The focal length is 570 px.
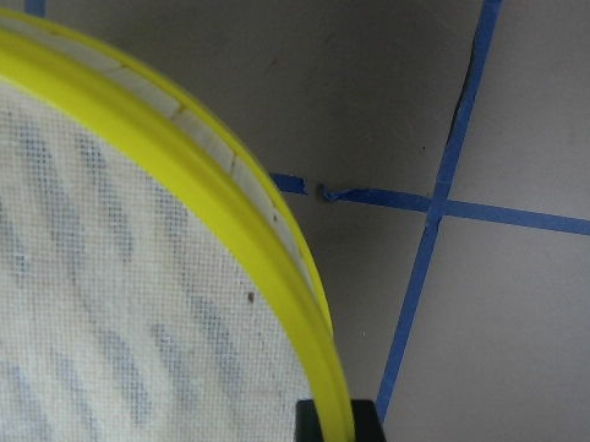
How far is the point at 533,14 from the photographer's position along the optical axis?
319 mm

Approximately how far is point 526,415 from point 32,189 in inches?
14.99

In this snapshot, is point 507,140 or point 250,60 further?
point 507,140

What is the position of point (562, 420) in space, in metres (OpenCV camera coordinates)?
(0.199, 0.149, 0.420)

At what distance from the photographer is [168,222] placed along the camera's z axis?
0.178 metres

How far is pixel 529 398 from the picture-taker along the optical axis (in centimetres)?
41.0

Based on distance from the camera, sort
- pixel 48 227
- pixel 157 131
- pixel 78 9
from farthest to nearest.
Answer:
pixel 78 9 → pixel 48 227 → pixel 157 131

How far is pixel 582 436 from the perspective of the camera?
1.403ft

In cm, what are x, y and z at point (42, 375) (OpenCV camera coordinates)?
(-8.6, 5.3, 19.3)

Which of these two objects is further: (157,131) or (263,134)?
(263,134)

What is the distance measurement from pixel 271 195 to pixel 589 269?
1.042ft

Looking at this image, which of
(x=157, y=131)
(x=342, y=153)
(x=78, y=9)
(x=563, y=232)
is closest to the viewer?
(x=157, y=131)

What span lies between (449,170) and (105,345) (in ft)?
0.765

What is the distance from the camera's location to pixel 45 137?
166 mm

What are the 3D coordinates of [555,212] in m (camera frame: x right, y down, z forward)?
(0.166, -0.005, 0.362)

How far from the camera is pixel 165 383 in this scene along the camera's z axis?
186 mm

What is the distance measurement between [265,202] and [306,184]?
21.2 cm

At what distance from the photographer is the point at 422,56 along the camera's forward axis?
320 mm

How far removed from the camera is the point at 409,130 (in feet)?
1.094

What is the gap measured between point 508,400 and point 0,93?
15.08 inches

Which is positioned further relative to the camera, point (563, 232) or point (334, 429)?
point (563, 232)

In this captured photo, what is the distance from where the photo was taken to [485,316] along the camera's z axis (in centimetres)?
38.2

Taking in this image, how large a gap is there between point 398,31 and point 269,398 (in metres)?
0.220
